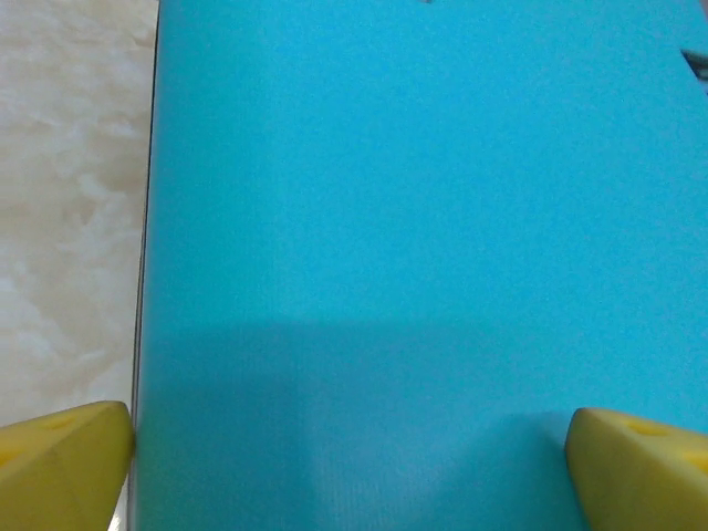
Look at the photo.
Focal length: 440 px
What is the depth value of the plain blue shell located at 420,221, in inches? 4.5
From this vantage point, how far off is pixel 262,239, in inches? 4.0
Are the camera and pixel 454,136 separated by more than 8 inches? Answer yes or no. No.
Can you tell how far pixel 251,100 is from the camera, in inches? 4.6
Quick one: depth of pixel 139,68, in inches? 14.3
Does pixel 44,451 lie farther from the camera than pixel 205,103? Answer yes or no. No.
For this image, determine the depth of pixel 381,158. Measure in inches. 4.7
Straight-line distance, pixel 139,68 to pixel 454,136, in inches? 13.2
